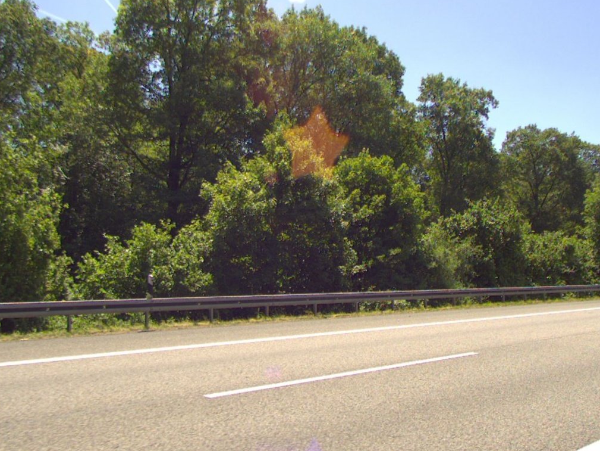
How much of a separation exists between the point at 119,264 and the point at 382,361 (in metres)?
11.9

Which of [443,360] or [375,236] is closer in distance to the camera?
[443,360]

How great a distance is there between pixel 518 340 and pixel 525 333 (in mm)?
1580

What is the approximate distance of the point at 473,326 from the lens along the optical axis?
15.1 metres

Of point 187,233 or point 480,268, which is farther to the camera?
point 480,268

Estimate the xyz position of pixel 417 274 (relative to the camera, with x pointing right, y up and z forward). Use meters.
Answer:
(5.49, -2.23, 27.85)

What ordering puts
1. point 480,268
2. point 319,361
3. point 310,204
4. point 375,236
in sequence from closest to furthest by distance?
1. point 319,361
2. point 310,204
3. point 375,236
4. point 480,268

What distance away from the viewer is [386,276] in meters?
26.8

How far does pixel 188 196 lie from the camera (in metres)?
33.7

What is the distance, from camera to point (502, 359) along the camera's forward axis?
9689mm

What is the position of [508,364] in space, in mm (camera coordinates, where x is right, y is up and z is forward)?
(3224, -2070, 9208)

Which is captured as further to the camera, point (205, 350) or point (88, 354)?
point (205, 350)

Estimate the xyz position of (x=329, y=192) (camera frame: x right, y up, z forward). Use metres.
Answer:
(1.18, 1.28, 23.94)

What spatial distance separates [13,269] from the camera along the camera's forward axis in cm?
1542

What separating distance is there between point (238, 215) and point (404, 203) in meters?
9.78

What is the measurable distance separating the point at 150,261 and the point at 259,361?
1165cm

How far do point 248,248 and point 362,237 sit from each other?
10.2m

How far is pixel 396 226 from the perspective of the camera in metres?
27.6

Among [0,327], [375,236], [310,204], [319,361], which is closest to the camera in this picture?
[319,361]

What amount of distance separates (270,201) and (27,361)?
13805mm

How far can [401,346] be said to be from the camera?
11052 millimetres

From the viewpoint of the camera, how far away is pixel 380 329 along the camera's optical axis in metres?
14.2

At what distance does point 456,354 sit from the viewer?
33.5 ft
